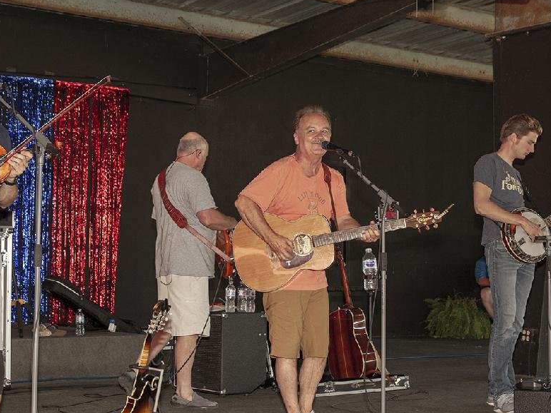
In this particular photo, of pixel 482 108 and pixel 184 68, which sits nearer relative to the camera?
pixel 184 68

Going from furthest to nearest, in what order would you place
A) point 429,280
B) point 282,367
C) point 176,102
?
point 429,280 > point 176,102 > point 282,367

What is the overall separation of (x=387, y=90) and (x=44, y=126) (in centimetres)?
1036

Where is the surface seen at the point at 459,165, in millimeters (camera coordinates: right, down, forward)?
(3056, -689, 14260)

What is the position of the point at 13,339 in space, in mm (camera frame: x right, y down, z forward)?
(-2175, 1101, 7004)

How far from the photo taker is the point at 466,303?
1343 centimetres

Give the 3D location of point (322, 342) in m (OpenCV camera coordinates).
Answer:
(0.27, 0.76, 4.79)

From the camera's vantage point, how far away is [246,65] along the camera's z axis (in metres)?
10.4

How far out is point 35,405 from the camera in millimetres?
3469

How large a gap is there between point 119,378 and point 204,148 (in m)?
1.84

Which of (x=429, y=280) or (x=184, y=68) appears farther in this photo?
(x=429, y=280)

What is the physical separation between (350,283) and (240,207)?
819 centimetres

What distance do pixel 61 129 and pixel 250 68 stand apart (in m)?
2.38

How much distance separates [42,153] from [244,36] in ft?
26.0

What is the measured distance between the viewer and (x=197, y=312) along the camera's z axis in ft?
19.9

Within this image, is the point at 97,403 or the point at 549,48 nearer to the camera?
the point at 97,403

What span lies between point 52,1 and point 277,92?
3684mm

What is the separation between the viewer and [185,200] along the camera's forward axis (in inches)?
241

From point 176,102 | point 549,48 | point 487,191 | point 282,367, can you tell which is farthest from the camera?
point 176,102

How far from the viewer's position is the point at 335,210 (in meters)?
5.01

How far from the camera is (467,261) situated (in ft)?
46.6

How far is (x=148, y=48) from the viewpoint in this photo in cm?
1074

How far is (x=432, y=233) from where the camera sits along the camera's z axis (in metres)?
13.8
